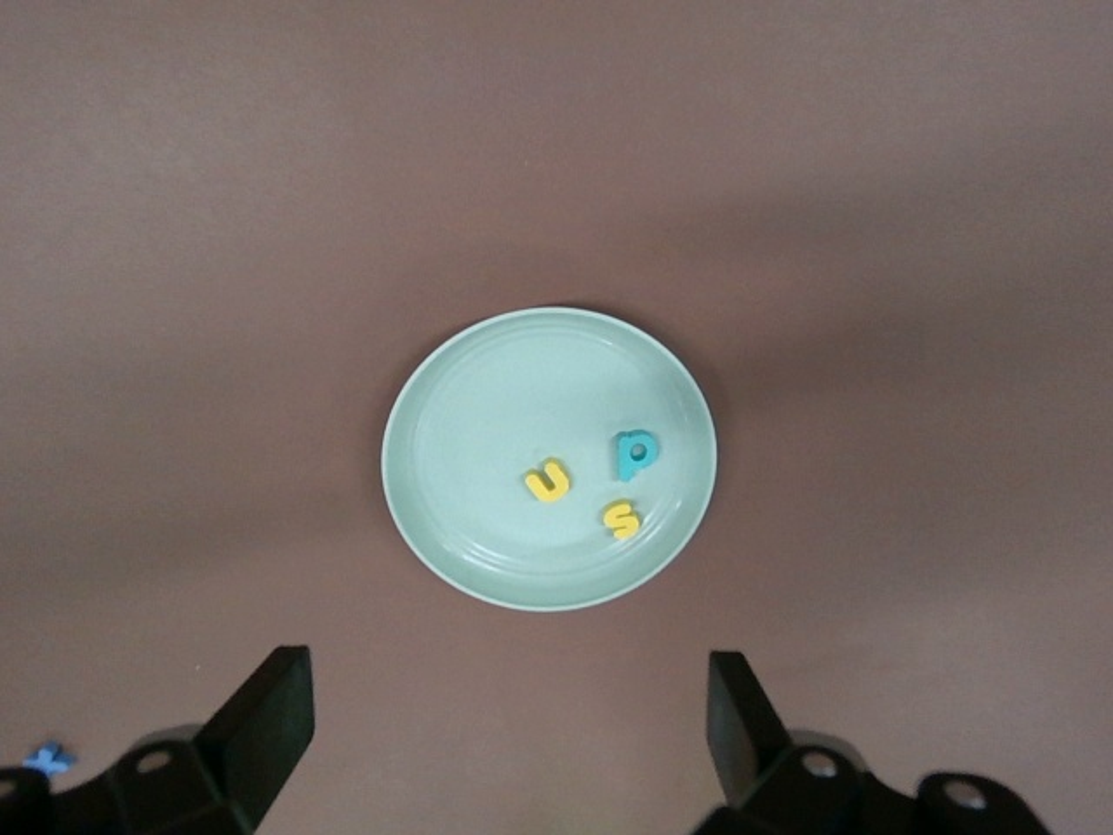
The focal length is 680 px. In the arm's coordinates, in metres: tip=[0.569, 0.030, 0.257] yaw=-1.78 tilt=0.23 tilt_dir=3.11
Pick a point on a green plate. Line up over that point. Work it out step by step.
Green plate: pixel (531, 387)
Spot straight below the gripper: (520, 378)
Offset right in the image ≈ 0.007 m
Offset up in the image ≈ -0.006 m
Image right, in the arm's axes = (cos(yaw), sin(yaw)) = (cos(-1.78), sin(-1.78)) = (-0.208, -0.978)
Image up, in the arm's axes = (-sin(yaw), cos(yaw)) = (0.978, -0.208)
Move = offset right · image right + offset up · image up = 0.007 · (-0.208, -0.978) + (-0.006) · (0.978, -0.208) = (-0.007, -0.006) m
New position = tip + move = (0.569, 0.030) + (-0.007, -0.006) = (0.562, 0.024) m
Distance to move = √((-0.007)² + (-0.006)²) = 0.009 m
Lined up before the move (within 0.02 m)? 0.009 < 0.02, so yes
